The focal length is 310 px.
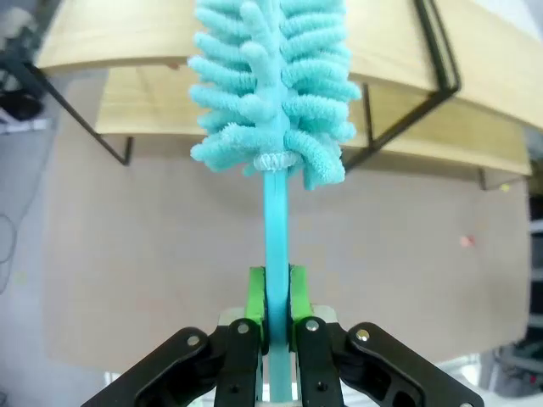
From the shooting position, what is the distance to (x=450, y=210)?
62.3cm

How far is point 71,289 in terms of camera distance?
0.490m

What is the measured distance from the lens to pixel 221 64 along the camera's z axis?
0.114 m

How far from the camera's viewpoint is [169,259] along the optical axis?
528mm

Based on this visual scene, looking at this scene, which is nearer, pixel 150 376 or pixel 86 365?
pixel 150 376

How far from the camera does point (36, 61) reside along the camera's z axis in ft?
0.671

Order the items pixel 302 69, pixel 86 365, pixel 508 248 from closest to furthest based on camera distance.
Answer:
pixel 302 69
pixel 86 365
pixel 508 248

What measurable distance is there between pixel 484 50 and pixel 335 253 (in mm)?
429

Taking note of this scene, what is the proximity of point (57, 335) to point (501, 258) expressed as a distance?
1.032m

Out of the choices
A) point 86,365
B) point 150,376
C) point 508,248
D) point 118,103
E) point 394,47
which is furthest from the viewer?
point 508,248

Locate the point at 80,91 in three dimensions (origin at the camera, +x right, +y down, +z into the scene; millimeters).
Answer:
(-417, -253, 541)

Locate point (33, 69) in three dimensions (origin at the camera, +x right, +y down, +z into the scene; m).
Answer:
(-0.224, -0.130, 0.203)

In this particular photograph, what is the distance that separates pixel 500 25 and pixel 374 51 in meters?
0.271

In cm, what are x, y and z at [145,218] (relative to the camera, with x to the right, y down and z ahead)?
(-23.3, 1.7, 53.1)

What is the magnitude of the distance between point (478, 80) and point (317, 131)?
11.05 inches

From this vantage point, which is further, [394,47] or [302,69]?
[394,47]

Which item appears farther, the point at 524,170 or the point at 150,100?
the point at 524,170

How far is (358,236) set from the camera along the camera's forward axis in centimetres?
58.3

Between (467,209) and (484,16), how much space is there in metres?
0.460

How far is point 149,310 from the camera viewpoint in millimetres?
509

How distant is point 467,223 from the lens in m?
0.626

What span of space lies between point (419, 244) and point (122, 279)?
59.5 cm

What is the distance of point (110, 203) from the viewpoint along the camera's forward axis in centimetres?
52.5
